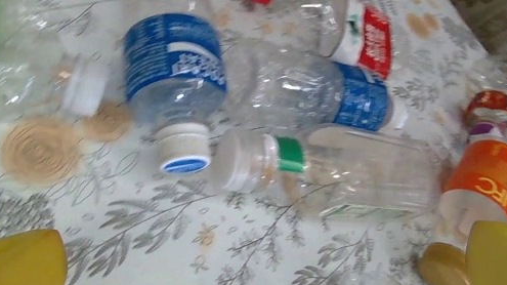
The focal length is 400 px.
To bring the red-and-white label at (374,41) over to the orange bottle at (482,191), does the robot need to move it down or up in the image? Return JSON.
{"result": "down"}
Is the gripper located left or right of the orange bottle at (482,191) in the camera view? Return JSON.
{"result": "left"}
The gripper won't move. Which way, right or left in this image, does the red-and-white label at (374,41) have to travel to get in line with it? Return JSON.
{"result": "left"}
